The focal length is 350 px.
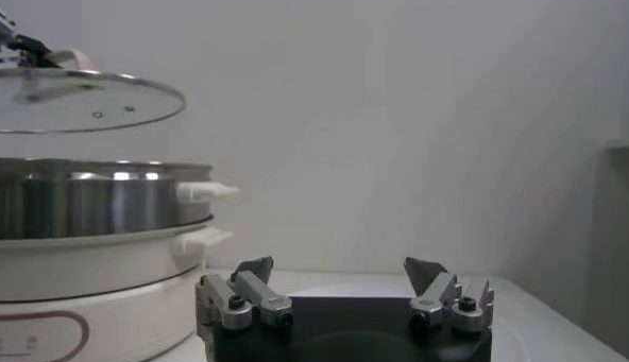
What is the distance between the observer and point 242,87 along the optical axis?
0.759 meters

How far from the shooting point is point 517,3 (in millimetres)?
704

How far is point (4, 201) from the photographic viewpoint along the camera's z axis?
31.6cm

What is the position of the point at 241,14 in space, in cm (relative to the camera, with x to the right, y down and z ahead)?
(-15.8, -36.2, 75.7)

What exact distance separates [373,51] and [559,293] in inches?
25.45

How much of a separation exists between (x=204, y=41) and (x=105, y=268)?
57.1cm

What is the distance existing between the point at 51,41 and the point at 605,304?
1.338 meters

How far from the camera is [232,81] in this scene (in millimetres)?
761

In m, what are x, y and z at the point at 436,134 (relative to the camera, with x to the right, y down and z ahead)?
(0.257, -0.098, 0.725)

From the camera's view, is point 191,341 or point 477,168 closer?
point 191,341

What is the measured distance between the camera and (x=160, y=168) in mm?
394

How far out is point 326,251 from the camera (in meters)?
0.754

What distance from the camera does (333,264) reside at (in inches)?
29.69

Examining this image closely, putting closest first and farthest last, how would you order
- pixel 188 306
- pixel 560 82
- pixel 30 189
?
pixel 30 189
pixel 188 306
pixel 560 82

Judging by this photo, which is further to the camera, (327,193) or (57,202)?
(327,193)

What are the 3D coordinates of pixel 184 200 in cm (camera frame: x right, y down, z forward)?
(-15.2, 2.2, 41.0)

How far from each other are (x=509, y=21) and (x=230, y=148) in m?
0.646

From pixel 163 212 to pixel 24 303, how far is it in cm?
14.2

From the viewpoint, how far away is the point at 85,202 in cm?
33.9

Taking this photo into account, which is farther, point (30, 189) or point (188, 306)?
point (188, 306)

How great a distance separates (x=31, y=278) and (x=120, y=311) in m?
0.083

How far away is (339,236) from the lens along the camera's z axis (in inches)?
29.56

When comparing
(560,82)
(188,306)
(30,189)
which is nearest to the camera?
(30,189)
